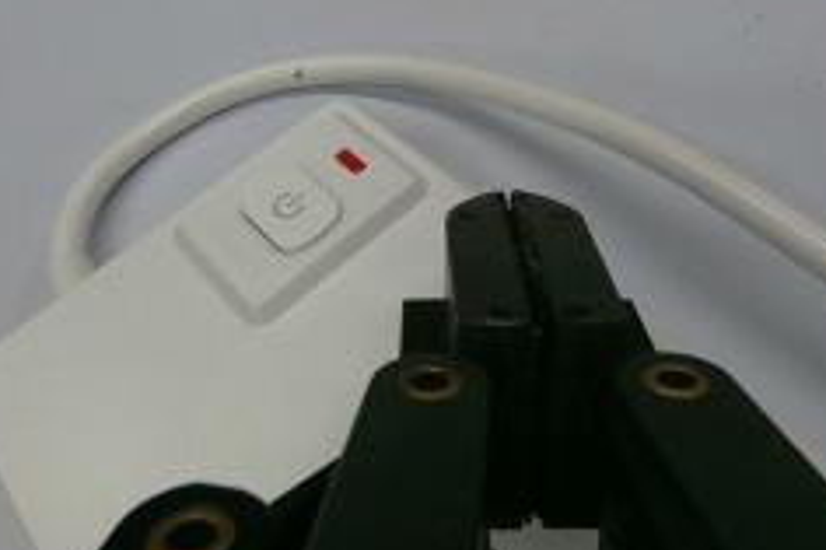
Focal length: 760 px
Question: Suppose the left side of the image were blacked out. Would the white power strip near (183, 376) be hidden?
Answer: yes

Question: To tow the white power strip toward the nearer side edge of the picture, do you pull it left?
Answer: yes

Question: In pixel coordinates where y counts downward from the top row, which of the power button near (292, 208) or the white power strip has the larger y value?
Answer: the white power strip

